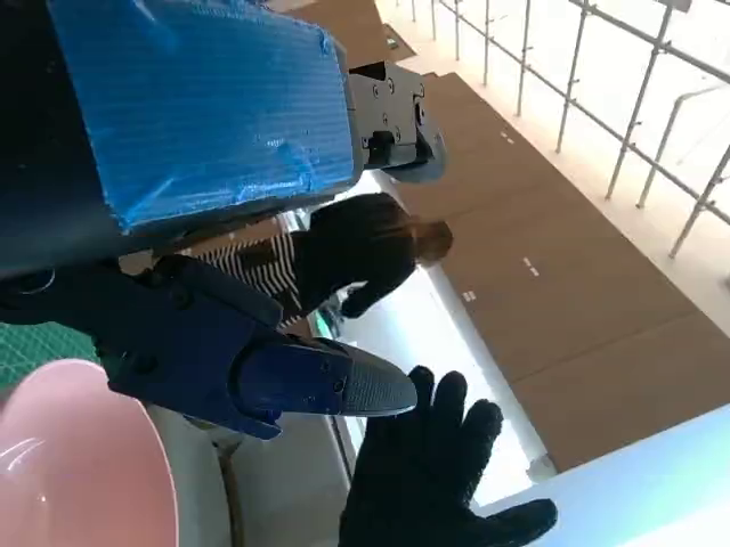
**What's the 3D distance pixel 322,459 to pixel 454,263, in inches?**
Approximately 49.0 in

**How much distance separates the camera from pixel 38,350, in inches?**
Approximately 16.8 in

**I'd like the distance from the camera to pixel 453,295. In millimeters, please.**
Approximately 2239 mm

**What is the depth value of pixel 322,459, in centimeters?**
Approximately 151.9 cm

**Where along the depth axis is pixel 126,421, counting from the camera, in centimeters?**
Approximately 34.9 cm

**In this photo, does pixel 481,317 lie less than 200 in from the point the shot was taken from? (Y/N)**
Y

